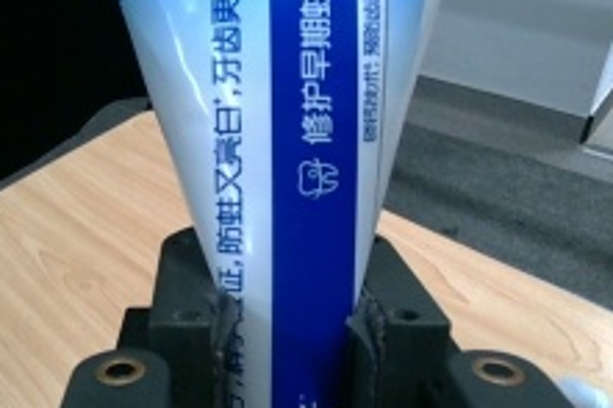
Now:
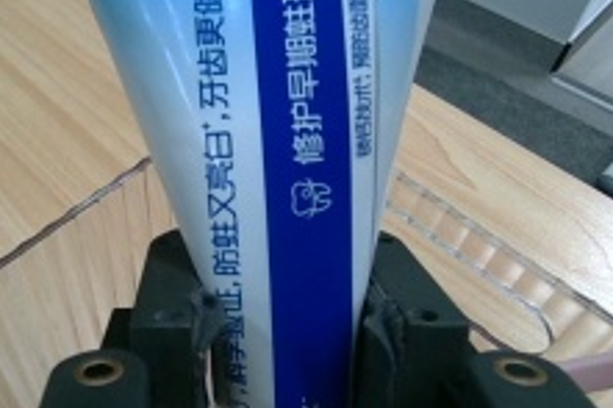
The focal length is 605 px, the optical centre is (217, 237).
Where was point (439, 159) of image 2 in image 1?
[438, 283]
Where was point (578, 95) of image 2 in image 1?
[611, 161]
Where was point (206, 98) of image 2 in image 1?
moved
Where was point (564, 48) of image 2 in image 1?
[587, 121]
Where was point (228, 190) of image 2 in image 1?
moved
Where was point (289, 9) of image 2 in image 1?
moved
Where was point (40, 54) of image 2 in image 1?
[140, 241]
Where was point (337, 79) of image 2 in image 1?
moved
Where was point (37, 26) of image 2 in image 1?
[135, 220]
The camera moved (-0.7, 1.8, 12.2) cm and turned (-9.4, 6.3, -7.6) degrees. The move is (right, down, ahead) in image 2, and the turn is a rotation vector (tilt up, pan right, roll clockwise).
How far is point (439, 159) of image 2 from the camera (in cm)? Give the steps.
In image 1: (438, 283)
Lens distortion: small
With the camera's turn undone = (438, 283) rotated by (9.4, -6.3, 7.6) degrees = (364, 207)
Shift in x = 364 - 439 = -75 px
Pixels from centre = 364 - 217 = 147 px
Depth = (focal length · move right - pixels from centre · move ahead) / shift = (605 · (-0.7) - 147 · 12.2) / (-75) = (-423.5 - 1793.4) / (-75) = -2216.9 / (-75) = 29.6 cm
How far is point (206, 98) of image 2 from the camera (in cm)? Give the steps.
In image 1: it moved, so can't triangulate
Estimated depth ≈ 7.5 cm
